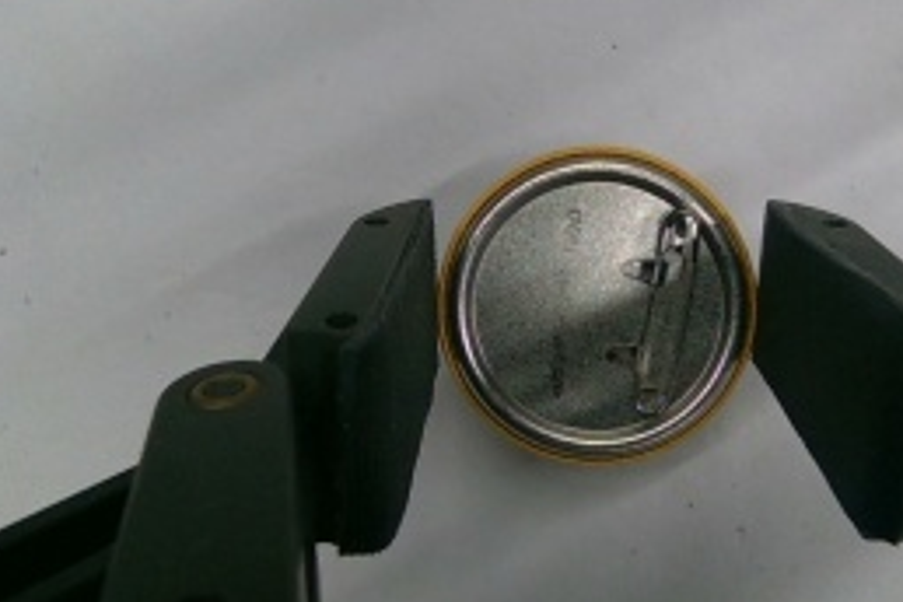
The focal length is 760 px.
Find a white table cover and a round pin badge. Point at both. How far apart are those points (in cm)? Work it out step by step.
White table cover: at (159, 8), depth ≈ 12.6 cm
Round pin badge: at (600, 302), depth ≈ 10.4 cm
Gap across the image ≈ 8.6 cm
Depth gap = 12.6 - 10.4 = 2.2 cm
Distance = √(gap across the image² + depth gap²) = √(8.6² + 2.2²) = 8.9 cm
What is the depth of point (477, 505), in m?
0.12
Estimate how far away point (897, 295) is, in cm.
7.8
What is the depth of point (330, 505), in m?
0.07
